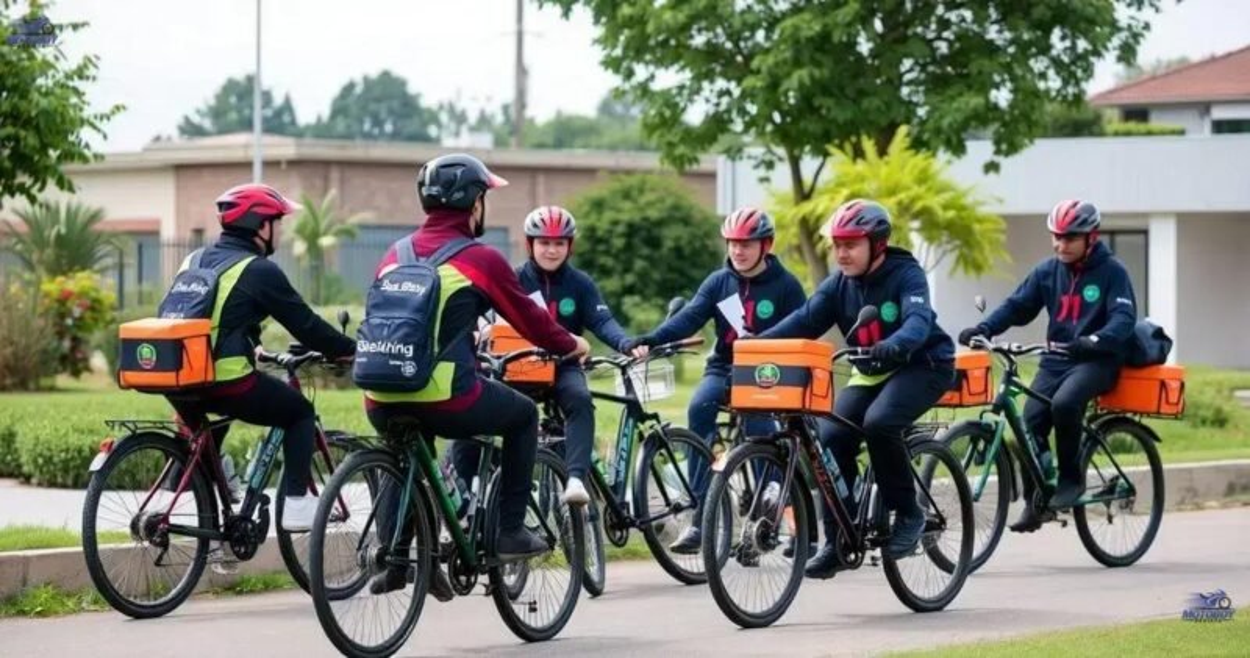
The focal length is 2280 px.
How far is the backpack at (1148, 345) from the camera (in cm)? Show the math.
Edges: (1146, 317), (1146, 366)
Physical size: about 26.9 cm
Apparent size = 366 - 317 = 49 px
Distance from the camera = focal length * physical size / apparent size = 2280 * 26.9 / 49 = 1251.7 cm
